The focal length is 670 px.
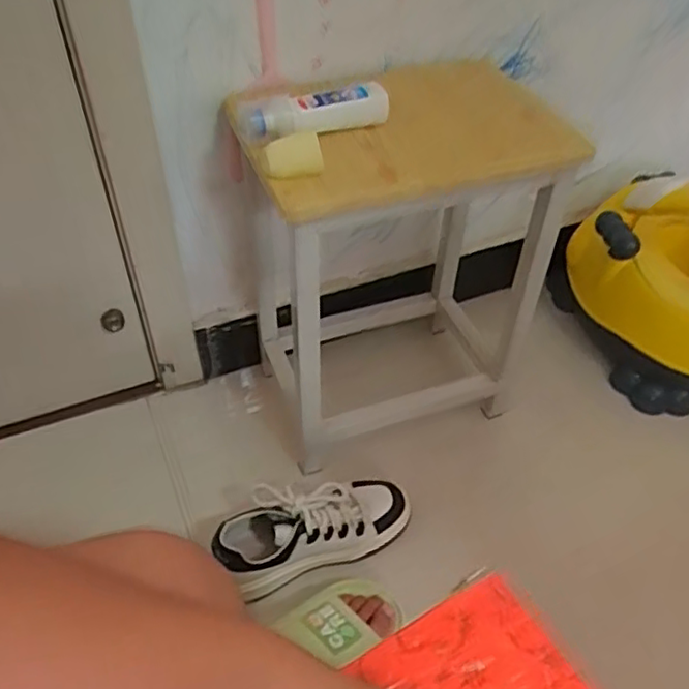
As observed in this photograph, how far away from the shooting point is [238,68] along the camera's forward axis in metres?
0.771

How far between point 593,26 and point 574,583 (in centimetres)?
79.6

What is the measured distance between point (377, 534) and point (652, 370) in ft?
1.593

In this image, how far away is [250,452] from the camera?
0.995 meters

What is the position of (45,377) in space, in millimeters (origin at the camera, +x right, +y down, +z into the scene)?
(-431, 47, 966)

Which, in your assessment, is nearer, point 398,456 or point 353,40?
point 353,40

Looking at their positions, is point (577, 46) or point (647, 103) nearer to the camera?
point (577, 46)

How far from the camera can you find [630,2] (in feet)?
2.915

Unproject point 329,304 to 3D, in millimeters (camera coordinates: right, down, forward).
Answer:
(-23, -61, 1023)

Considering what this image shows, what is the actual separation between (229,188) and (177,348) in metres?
0.281

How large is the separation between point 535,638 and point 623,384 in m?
0.739

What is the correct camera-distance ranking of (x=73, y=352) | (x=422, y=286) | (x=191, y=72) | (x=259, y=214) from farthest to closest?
(x=422, y=286), (x=73, y=352), (x=259, y=214), (x=191, y=72)

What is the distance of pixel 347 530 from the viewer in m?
0.800

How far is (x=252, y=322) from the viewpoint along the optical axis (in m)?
0.983

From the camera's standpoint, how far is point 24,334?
0.922 meters

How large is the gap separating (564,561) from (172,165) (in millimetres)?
806

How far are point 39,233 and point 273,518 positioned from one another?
1.462 ft

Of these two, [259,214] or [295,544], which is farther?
[259,214]

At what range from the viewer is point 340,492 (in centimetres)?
82.5

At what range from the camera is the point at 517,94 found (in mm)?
705

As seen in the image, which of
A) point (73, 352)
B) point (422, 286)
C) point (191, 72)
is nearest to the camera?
point (191, 72)

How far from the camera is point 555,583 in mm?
1030

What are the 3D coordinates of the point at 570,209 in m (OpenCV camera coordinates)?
(0.376, -0.224, 1.117)
